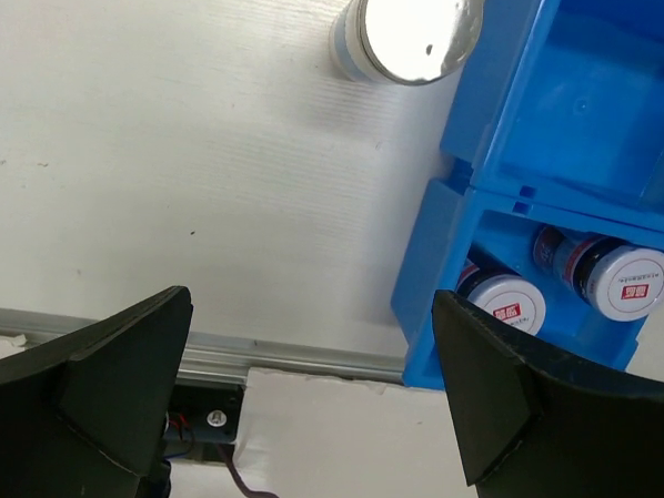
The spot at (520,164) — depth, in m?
0.384
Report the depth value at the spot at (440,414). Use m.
0.474
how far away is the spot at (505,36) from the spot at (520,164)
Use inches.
5.1
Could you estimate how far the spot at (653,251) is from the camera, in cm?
32.0
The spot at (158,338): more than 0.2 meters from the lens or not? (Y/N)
N
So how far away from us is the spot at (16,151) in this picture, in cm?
33.8
